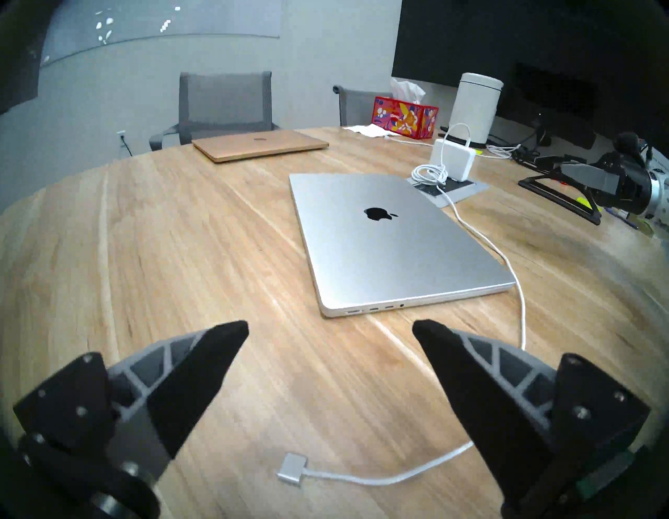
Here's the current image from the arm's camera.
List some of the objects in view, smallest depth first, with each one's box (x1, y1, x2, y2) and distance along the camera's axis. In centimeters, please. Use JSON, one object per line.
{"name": "white charging cable", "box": [277, 123, 526, 486], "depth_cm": 13.0}
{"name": "silver laptop", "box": [290, 174, 514, 317], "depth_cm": 29.6}
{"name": "white power adapter", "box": [429, 137, 476, 182], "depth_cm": 52.9}
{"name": "gold laptop", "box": [192, 130, 329, 163], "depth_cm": 55.4}
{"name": "white cylindrical canister", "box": [449, 73, 503, 148], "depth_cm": 81.0}
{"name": "red tissue box", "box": [372, 96, 439, 139], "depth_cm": 87.3}
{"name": "white paper tissue", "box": [390, 77, 426, 104], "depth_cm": 89.3}
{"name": "white charging cable", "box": [479, 144, 521, 159], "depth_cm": 89.6}
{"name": "white paper tissue", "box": [344, 124, 398, 137], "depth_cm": 92.2}
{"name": "gray mesh chair", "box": [333, 85, 392, 126], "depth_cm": 102.6}
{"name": "gray mesh chair", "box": [149, 71, 278, 151], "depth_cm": 113.0}

